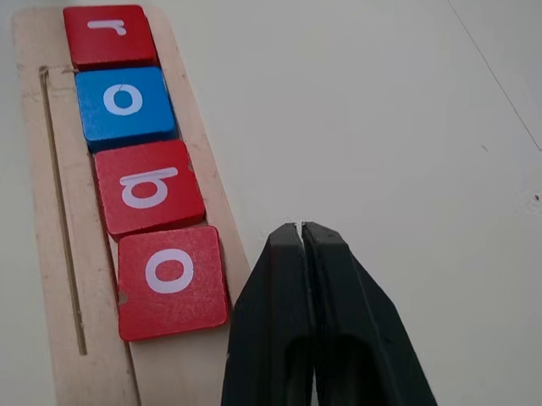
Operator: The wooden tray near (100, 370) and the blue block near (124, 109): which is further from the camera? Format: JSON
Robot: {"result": "blue block"}
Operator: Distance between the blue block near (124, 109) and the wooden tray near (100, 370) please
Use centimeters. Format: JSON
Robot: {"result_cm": 9.0}
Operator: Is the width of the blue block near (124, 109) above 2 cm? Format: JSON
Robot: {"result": true}
